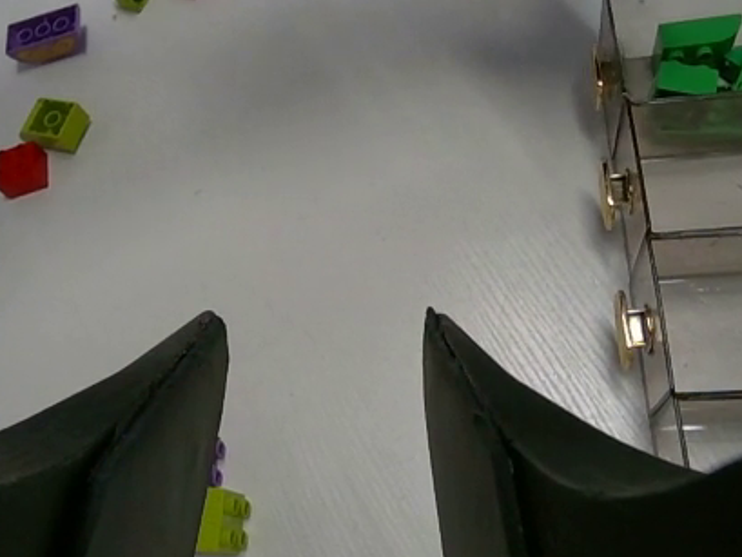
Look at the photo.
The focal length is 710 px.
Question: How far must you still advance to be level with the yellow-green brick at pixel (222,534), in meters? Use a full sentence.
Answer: The along-axis distance from the fingertips to the yellow-green brick at pixel (222,534) works out to 0.036 m.

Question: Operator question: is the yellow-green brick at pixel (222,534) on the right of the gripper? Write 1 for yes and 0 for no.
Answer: 0

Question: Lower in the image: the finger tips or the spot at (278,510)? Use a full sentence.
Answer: In the image, the spot at (278,510) appears lower than the finger tips.

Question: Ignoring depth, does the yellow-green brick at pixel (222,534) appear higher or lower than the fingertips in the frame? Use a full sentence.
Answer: The yellow-green brick at pixel (222,534) is lower in the frame.

